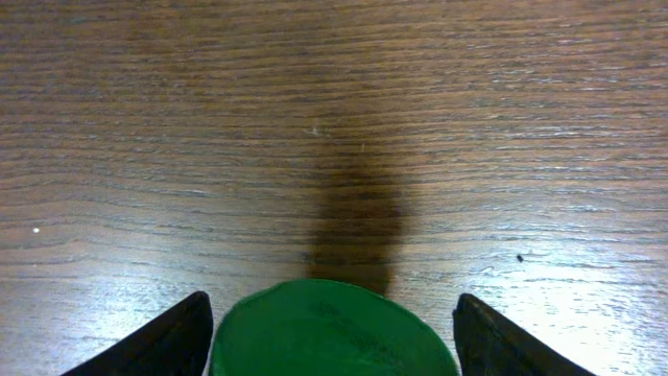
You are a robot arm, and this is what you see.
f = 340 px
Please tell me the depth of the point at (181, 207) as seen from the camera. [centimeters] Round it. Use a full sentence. From the viewpoint of this photo, the point at (181, 207) is 13 centimeters away.
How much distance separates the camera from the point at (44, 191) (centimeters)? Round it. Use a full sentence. Relative to the camera, the point at (44, 191) sits at a depth of 13 centimeters.
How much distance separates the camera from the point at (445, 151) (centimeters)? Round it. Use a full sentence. The camera sees the point at (445, 151) at a depth of 11 centimeters.
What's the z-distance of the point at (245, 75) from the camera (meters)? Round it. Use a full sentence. The depth of the point at (245, 75) is 0.11 meters.
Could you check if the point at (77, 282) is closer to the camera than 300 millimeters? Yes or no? yes
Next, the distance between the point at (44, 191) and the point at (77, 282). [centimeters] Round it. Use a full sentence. distance from the point at (44, 191) to the point at (77, 282) is roughly 4 centimeters
